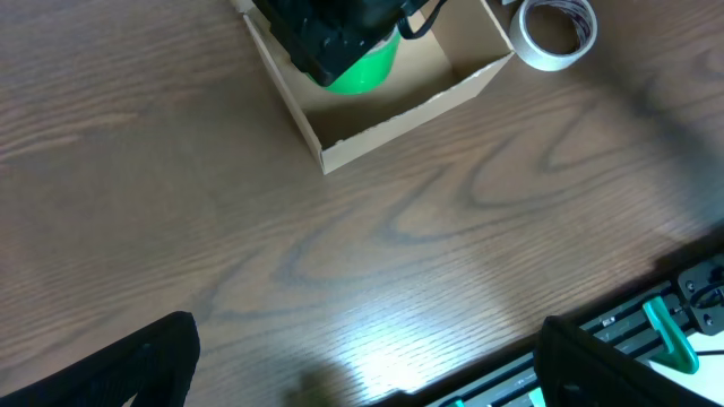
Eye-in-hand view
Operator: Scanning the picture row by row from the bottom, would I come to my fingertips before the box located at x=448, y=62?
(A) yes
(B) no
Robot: (A) yes
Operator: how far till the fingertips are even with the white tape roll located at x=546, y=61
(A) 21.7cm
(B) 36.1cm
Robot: (B) 36.1cm
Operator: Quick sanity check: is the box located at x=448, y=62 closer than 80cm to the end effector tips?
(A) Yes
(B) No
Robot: (A) Yes
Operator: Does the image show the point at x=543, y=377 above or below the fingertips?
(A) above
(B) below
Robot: (B) below
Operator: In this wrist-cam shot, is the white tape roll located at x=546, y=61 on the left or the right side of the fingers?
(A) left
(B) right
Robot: (B) right
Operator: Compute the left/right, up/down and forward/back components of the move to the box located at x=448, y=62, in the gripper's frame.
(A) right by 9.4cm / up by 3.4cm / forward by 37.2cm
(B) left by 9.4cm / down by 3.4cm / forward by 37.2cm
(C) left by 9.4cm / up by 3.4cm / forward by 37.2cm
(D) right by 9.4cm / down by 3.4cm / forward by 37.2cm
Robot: (A) right by 9.4cm / up by 3.4cm / forward by 37.2cm
